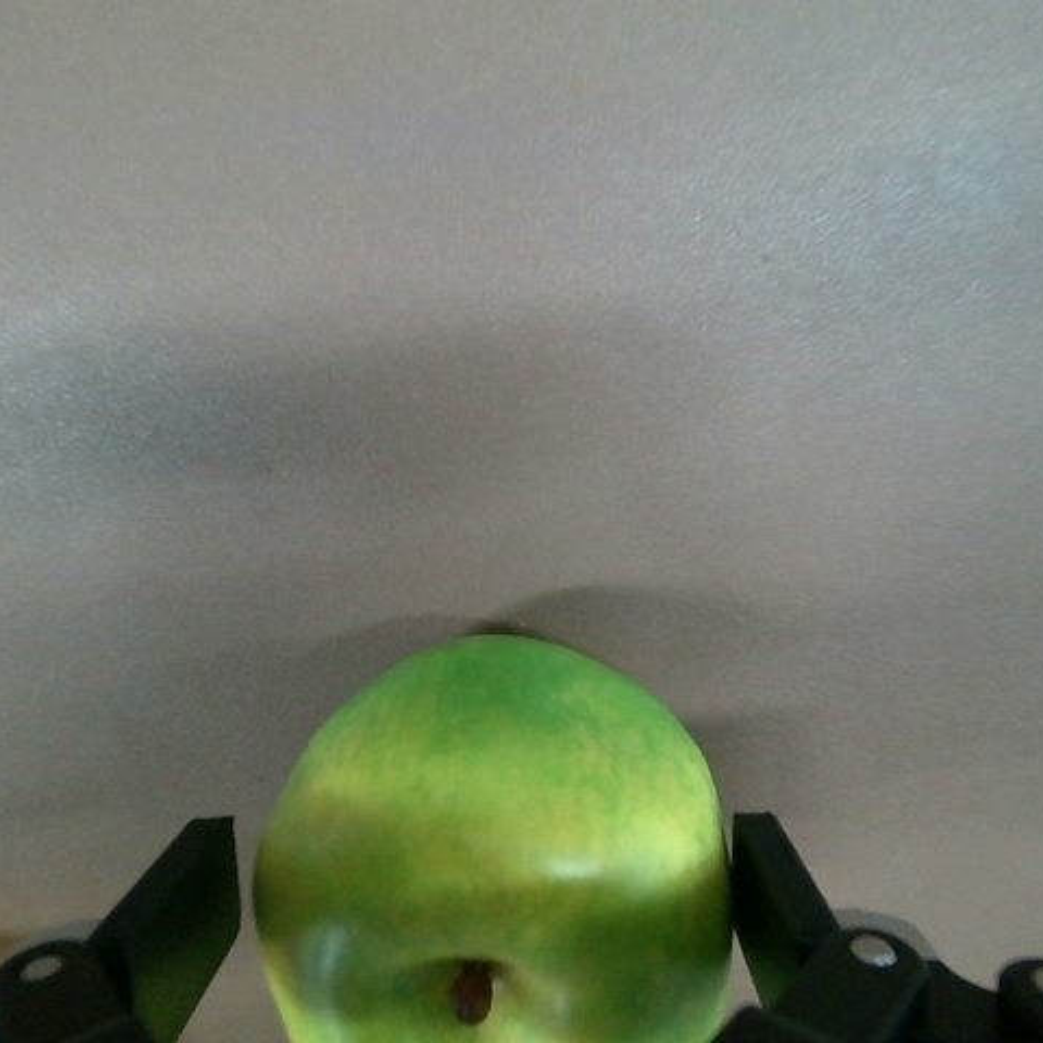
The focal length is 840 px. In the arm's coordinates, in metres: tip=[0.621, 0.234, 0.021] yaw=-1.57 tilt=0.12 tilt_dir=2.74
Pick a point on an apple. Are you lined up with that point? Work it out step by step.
Apple: pixel (492, 848)
Where the gripper would land: (484, 831)
Error right in the picture ≈ 0.005 m
Error up in the picture ≈ 0.023 m, after correcting for the viewing angle (in raw pixels, the point is below the landing spot)
Picture right, in the arm's axes = (cos(yaw), sin(yaw)) = (cos(-1.57), sin(-1.57)) = (0.001, -1.000)
Picture up, in the arm's axes = (-sin(yaw), cos(yaw)) = (1.000, 0.001)
Move = error right * picture right + error up * picture up = 0.005 * (0.001, -1.000) + 0.023 * (1.000, 0.001) = (0.023, -0.005) m
Target = tip + move = (0.621, 0.234) + (0.023, -0.005) = (0.644, 0.229) m
Length of the move = sqrt(0.023^2 + (-0.005)^2) = 0.024 m
Lined up (within 0.02 m)? 0.024 >= 0.02, so no
